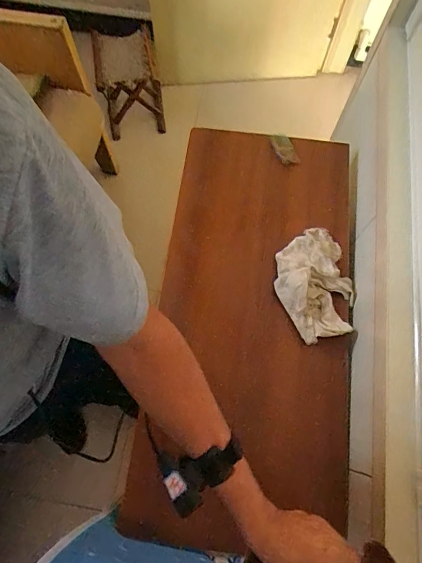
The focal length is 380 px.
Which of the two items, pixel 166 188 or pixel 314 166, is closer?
pixel 314 166

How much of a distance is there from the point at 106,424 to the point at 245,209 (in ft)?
2.344

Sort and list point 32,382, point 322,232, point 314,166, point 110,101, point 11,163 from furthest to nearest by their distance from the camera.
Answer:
point 110,101 > point 314,166 > point 322,232 > point 32,382 > point 11,163

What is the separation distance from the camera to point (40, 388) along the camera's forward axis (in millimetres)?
518

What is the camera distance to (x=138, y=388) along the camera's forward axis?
427 millimetres

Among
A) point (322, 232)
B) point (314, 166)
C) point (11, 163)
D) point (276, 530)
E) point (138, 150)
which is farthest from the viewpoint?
point (138, 150)

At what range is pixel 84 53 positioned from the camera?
155.7cm

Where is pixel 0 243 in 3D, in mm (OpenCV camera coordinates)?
(-127, -23, 232)

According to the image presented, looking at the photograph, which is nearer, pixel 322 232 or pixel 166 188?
pixel 322 232

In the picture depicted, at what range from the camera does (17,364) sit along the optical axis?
435 millimetres

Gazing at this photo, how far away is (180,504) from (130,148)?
1.670m

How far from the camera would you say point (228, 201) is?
3.085 feet

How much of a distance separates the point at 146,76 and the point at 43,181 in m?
1.652

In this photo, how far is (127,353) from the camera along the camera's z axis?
41.1 centimetres

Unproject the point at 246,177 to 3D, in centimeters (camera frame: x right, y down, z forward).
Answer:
(8.6, -25.3, 93.4)

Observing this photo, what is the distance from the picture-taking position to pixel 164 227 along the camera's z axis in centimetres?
183.3

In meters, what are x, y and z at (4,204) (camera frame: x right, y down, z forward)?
(-0.116, -0.043, 0.216)

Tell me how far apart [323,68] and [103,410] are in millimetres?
1638

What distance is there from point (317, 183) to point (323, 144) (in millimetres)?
93

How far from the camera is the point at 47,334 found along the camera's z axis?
18.18 inches

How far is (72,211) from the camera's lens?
0.847 ft

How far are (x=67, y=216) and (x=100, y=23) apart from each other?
5.836 ft

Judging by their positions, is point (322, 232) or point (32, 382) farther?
point (322, 232)
